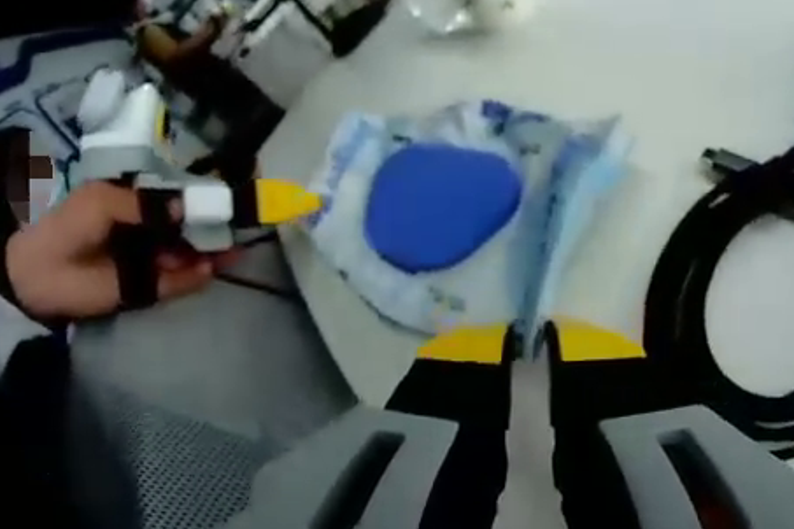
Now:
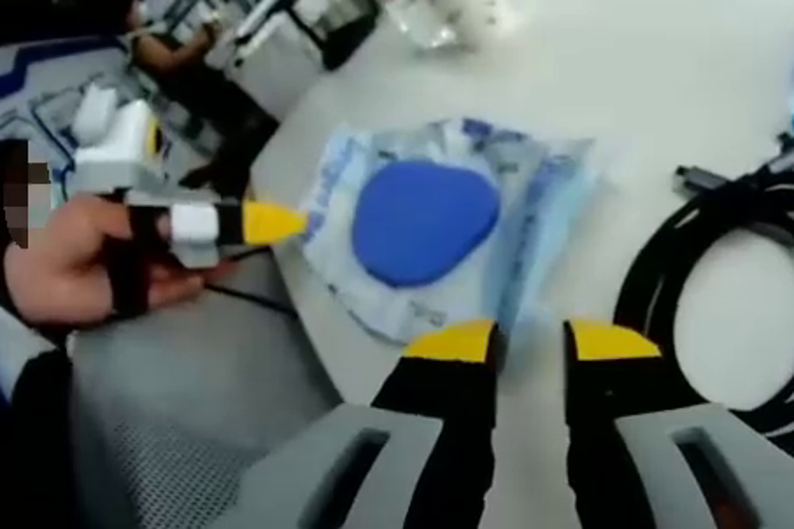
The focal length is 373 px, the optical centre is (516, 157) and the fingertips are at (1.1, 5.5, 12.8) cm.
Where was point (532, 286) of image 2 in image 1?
[558, 268]
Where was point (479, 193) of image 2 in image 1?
[500, 175]
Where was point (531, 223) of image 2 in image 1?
[556, 204]
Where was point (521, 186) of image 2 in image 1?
[544, 167]
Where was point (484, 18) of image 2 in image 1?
[501, 2]
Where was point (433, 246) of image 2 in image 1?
[452, 230]
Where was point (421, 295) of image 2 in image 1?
[439, 279]
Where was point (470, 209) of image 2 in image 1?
[490, 191]
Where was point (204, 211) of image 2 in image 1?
[218, 191]
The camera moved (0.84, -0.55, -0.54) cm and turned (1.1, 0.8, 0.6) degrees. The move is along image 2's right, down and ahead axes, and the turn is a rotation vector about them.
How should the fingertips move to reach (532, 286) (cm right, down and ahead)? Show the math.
In image 1: (558, 268)
Lens distortion: small
Corrected for the turn = (558, 268) rotated by (-1.1, -0.8, -0.6) degrees = (554, 275)
Shift in x = 554 - 532 = 22 px
Pixels from centre = 554 - 516 = 38 px
Depth = (focal length · move right - pixels from centre · move ahead) / shift = (373 · 0.84 - 38 · (-0.54)) / 22 = (313.32 - (-20.52)) / 22 = 333.84 / 22 = 15.2 cm
Right of the camera ≈ 0.7 cm
Down from the camera ≈ 5.5 cm
From the fingertips = (right, down, depth) - fingertips = (0.7, 5.5, 15.2) - (1.1, 5.5, 12.8) = (-0.4, 0.0, 2.4) cm
Between the fingers? no
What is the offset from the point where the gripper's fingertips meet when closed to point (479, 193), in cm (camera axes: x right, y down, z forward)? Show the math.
In image 1: (500, 175)
Lens distortion: small
Corrected for the turn = (500, 175) rotated by (-1.1, -0.8, -0.6) degrees = (495, 182)
Shift in x = 495 - 479 = 16 px
Pixels from centre = 495 - 516 = -21 px
Depth = (focal length · move right - pixels from centre · move ahead) / shift = (373 · 0.84 - (-21) · (-0.54)) / 16 = (313.32 - 11.34) / 16 = 301.98 / 16 = 18.9 cm
Right of the camera = (x - centre x) · depth / focal length = (479 - 516) · 18.9 / 373 = -1.9 cm
Down from the camera = (y - centre y) · depth / focal length = (193 - 157) · 18.9 / 373 = 1.8 cm
From the fingertips = (right, down, depth) - fingertips = (-1.9, 1.8, 18.9) - (1.1, 5.5, 12.8) = (-3.0, -3.7, 6.1) cm
Between the fingers? no
